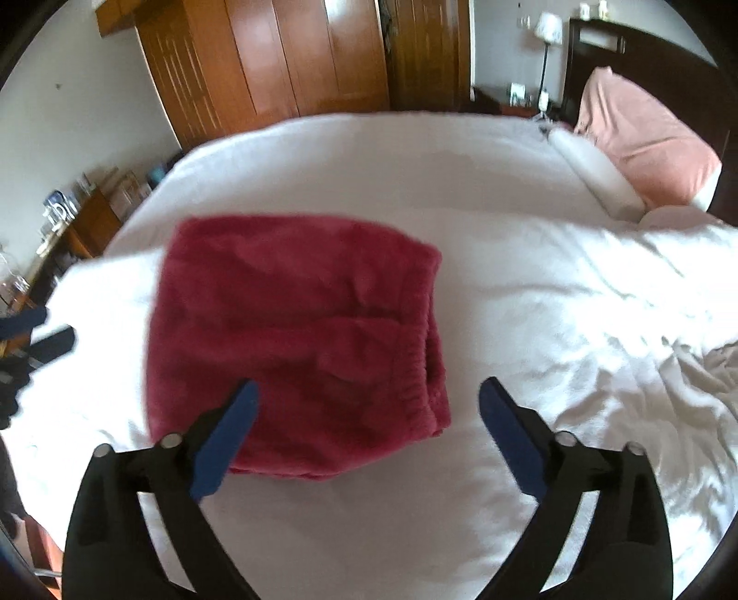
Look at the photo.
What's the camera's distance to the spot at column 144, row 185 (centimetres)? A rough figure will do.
194cm
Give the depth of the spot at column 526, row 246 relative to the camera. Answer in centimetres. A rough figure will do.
38cm
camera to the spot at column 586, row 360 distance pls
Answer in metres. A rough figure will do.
0.28m
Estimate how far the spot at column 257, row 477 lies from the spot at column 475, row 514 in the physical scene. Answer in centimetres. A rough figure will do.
25cm
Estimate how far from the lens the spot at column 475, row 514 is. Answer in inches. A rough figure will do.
9in
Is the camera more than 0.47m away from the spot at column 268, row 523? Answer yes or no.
no
